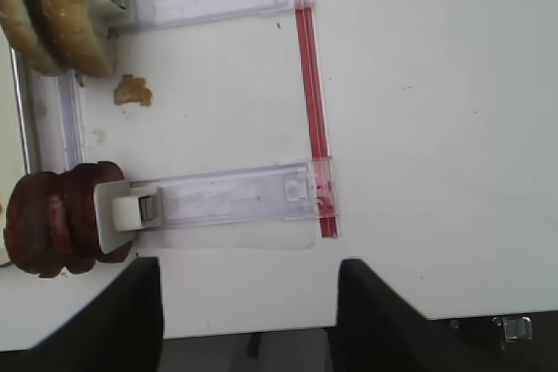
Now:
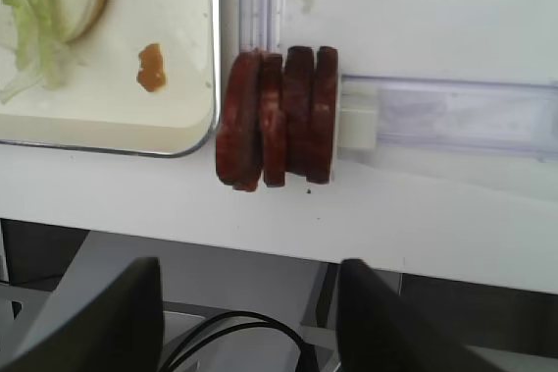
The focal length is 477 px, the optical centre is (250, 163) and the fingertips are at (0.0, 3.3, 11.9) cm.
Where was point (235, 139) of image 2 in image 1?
[17, 230]
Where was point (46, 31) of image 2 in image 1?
out of view
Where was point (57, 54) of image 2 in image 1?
out of view
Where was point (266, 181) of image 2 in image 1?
[69, 268]
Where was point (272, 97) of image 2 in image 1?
[54, 199]
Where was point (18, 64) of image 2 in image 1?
out of view
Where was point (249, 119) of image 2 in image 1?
[38, 218]
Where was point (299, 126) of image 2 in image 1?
[78, 217]
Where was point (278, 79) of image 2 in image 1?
[60, 186]
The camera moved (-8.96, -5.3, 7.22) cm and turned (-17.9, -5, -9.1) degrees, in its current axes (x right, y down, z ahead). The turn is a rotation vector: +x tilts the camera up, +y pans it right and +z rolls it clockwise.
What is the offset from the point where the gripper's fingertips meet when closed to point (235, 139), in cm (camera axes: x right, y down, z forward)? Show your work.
Match in image 1: (17, 230)
Lens distortion: small
With the camera's turn undone = (17, 230) rotated by (17.9, 5, 9.1) degrees = (68, 47)
Disparity in x = 68 − 235 = -167 px
Pixels from centre = 68 − 250 = -182 px
Depth = (focal length × move right − pixels from centre × move ahead) / disparity = (477 × (-8.96) − (-182) × 7.22) / (-167) = (-4273.92 − (-1314.04)) / (-167) = -2959.88 / (-167) = 17.7 cm
Right of the camera = (x − centre x) × depth / focal length = (235 − 250) × 17.7 / 477 = -0.6 cm
Down from the camera = (y − centre y) × depth / focal length = (139 − 163) × 17.7 / 477 = -0.9 cm
Offset = (right, down, depth) − fingertips = (-0.6, -0.9, 17.7) − (0.0, 3.3, 11.9) = (-0.6, -4.2, 5.8) cm
If I closed now, would that point be between the fingertips? no
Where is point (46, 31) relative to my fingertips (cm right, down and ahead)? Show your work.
Match in image 1: out of view, so can't triangulate
Depth ≈ 23.6 cm
Right of the camera = (x − centre x) × depth / focal length = (46 − 250) × 23.6 / 477 = -10.1 cm
Down from the camera = (y − centre y) × depth / focal length = (31 − 163) × 23.6 / 477 = -6.5 cm
Offset = (right, down, depth) − fingertips = (-10.1, -6.5, 23.6) − (0.0, 3.3, 11.9) = (-10.1, -9.8, 11.7) cm
If I closed now, would that point be between the fingertips? no
